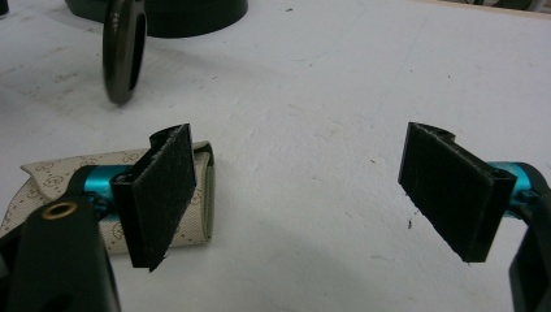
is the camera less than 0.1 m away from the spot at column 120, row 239 Nope
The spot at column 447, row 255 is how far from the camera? 0.136 m
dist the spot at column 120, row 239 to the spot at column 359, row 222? 0.120 m
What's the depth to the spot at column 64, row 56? 0.312 m
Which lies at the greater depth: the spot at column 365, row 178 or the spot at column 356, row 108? The spot at column 356, row 108
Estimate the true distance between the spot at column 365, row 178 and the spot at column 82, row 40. 0.366 m
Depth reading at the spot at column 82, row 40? 0.338 m
